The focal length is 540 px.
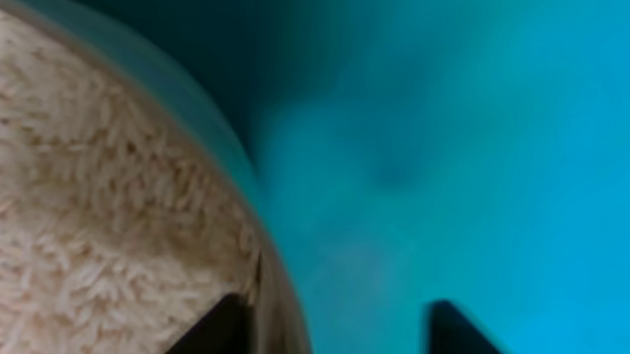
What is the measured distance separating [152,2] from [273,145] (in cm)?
3.6

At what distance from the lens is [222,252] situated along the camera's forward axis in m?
0.106

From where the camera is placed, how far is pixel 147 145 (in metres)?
0.099

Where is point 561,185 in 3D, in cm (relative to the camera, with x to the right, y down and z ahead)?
(5.6, 0.2, 11.8)

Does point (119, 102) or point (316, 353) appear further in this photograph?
point (316, 353)

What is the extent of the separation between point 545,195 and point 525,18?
0.134ft

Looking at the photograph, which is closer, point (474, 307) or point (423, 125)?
point (423, 125)

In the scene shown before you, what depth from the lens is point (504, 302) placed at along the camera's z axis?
5.20 inches

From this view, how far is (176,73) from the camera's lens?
10.2 centimetres

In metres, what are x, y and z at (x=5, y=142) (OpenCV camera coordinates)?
(-0.057, -0.006, 0.100)

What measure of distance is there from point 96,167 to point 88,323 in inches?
1.28

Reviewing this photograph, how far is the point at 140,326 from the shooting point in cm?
11.1

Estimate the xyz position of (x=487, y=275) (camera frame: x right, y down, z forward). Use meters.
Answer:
(0.041, 0.023, 0.128)

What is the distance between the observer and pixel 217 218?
0.104 m

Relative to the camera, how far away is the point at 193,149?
0.325 ft

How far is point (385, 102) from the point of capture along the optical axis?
108mm

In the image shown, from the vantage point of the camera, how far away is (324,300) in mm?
127

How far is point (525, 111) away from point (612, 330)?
68mm

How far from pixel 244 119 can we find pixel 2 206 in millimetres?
48

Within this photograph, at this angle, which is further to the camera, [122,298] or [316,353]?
[316,353]

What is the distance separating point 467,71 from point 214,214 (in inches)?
2.26
